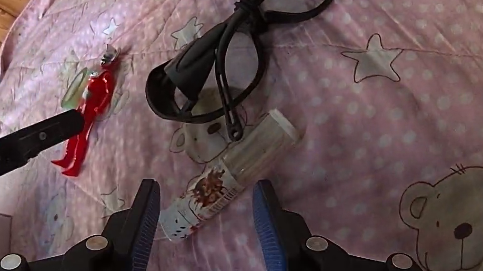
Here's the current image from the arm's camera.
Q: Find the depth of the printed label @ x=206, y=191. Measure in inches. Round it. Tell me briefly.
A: Looking through the camera, the printed label @ x=206, y=191 is about 5 inches away.
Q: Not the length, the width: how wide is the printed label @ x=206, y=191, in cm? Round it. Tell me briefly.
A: The printed label @ x=206, y=191 measures 2 centimetres across.
